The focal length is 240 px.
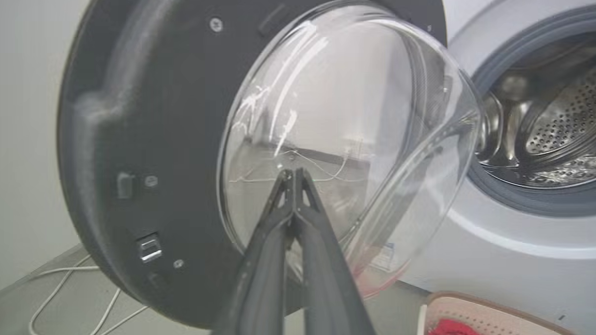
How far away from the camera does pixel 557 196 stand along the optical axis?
0.425 m

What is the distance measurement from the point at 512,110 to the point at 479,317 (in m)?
0.572

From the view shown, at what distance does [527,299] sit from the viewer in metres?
0.501

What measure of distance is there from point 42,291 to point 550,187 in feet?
4.080

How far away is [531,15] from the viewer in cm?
33.0

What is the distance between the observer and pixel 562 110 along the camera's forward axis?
0.591m

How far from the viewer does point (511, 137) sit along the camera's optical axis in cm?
70.4

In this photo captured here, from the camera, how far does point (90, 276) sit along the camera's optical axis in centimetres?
69.3

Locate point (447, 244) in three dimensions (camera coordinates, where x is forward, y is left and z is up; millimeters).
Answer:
(535, -331, -171)

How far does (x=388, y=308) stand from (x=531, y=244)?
34.5 cm

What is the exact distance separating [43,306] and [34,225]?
0.217 metres

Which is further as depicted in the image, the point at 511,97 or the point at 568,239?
the point at 511,97

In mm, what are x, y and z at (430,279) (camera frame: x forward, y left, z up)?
(598, -329, -280)

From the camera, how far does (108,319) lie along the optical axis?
0.592m

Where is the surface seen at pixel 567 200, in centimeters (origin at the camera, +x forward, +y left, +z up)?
(41.3, -48.9, -6.0)

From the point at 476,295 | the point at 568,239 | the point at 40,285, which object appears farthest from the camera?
the point at 40,285

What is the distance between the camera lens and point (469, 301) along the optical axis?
0.477 metres

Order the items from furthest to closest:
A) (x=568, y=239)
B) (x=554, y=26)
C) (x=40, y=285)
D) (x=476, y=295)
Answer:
(x=40, y=285) > (x=476, y=295) > (x=568, y=239) > (x=554, y=26)

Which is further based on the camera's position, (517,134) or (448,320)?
(517,134)

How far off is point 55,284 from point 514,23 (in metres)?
1.207

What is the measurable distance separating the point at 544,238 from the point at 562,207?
7.5cm

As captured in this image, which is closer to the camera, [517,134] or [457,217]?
[457,217]

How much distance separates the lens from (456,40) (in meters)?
0.385
